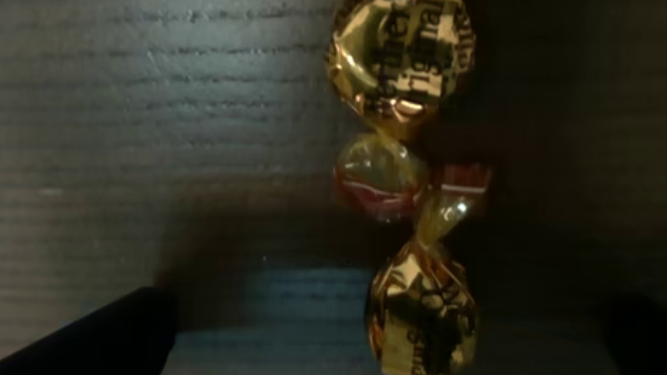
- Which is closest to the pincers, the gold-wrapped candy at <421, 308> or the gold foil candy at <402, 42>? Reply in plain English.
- Relative to the fingertips, the closer of the gold-wrapped candy at <421, 308> and the gold foil candy at <402, 42> is the gold-wrapped candy.
